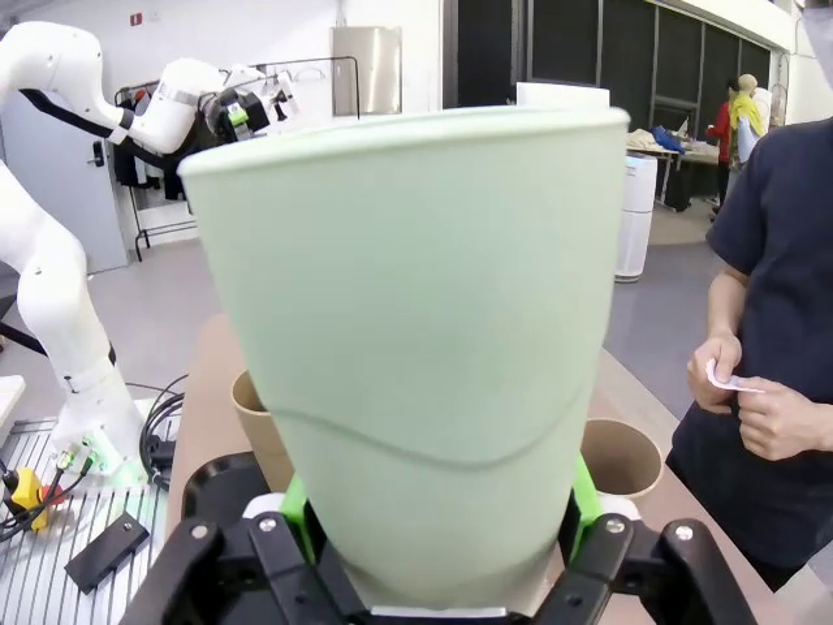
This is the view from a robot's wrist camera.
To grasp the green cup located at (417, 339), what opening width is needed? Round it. approx. 6 cm
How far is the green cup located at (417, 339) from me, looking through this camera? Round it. approx. 6 cm
